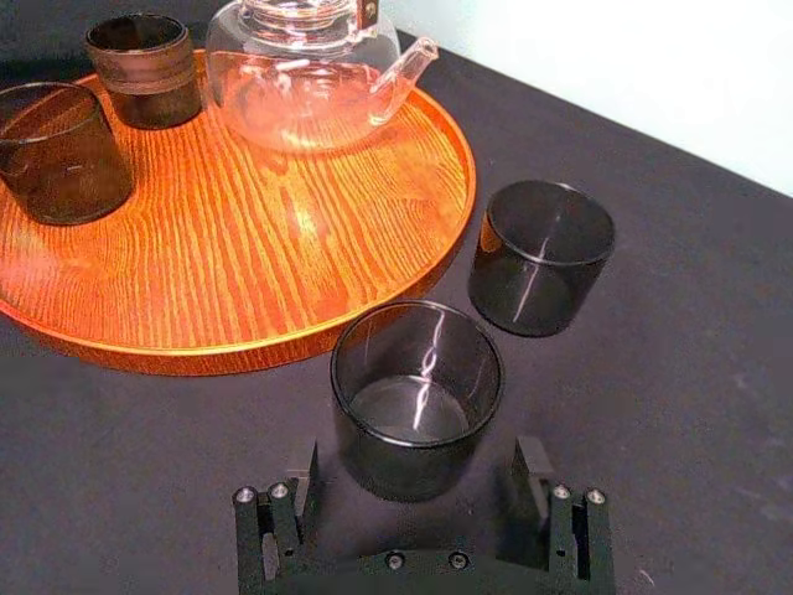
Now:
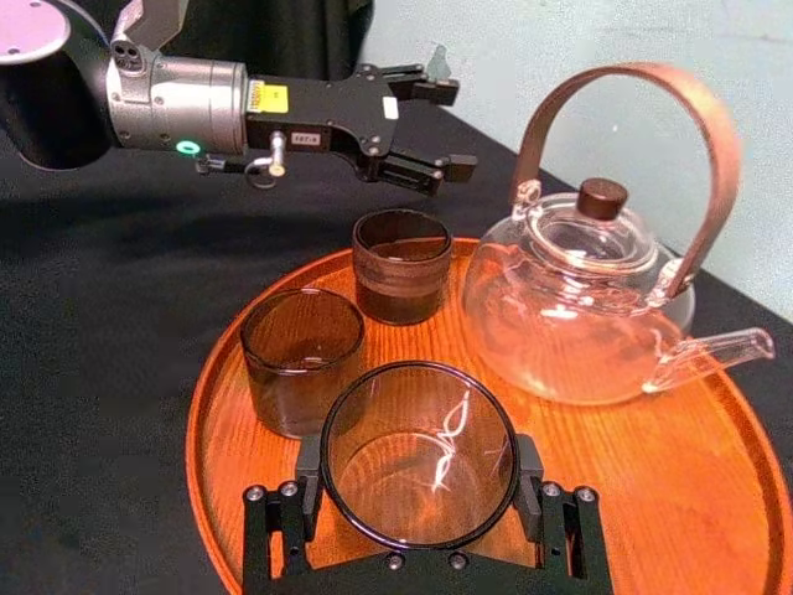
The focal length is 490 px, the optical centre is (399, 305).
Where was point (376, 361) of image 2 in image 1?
[150, 162]
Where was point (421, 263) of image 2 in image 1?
[162, 51]
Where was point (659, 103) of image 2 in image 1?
out of view
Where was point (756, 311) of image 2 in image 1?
[479, 72]
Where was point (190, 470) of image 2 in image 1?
out of view
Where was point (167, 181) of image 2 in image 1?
out of view
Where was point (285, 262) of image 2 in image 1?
hidden
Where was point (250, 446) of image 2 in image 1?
[31, 238]
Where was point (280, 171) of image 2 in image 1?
out of view
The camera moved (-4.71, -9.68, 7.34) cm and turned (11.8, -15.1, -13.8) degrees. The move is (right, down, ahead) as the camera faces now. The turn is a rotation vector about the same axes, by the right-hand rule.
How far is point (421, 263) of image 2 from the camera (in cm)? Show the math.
Same point in image 1: (162, 51)
Lens distortion: small
With the camera's turn undone = (162, 51) rotated by (-11.8, 15.1, 13.8) degrees = (363, 153)
Disparity in y = 153 − 263 = -110 px
Pixels from centre = 153 − 305 = -152 px
Depth = (focal length × move down − pixels from centre × move ahead) ÷ disparity = (490 × (-9.68) − (-152) × 7.34) ÷ (-110) = (-4743.2 − (-1115.68)) ÷ (-110) = -3627.52 ÷ (-110) = 33.0 cm
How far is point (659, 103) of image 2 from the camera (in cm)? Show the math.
Same point in image 1: out of view, so can't triangulate
Estimated depth ≈ 44.8 cm
